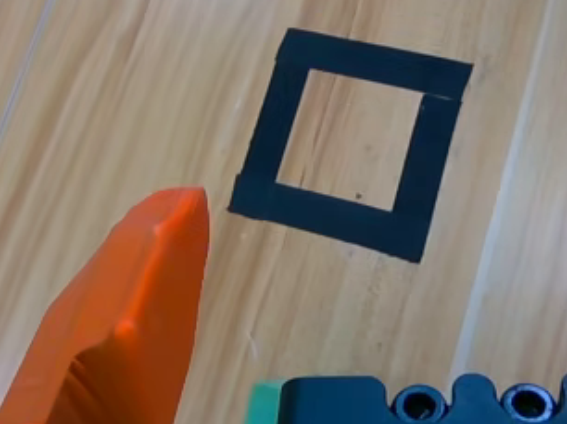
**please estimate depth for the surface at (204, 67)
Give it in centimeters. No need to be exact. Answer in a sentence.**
The surface at (204, 67) lies at roughly 40 cm from the camera.

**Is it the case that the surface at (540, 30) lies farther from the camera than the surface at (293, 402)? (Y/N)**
Y

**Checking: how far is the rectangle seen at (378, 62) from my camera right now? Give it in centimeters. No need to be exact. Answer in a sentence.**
From where the picture was taken, the rectangle seen at (378, 62) is about 37 cm away.

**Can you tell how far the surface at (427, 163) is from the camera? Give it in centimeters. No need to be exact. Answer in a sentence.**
Seen from the camera, the surface at (427, 163) lies at a depth of 35 cm.

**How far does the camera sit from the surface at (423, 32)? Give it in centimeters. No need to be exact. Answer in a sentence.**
The estimated depth of the surface at (423, 32) from the camera is 36 cm.

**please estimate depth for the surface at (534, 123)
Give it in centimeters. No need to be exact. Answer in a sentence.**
The camera's distance to the surface at (534, 123) comes out to 33 cm.

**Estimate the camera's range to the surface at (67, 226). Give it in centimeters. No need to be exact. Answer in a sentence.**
The image puts the surface at (67, 226) at a depth of 41 cm.

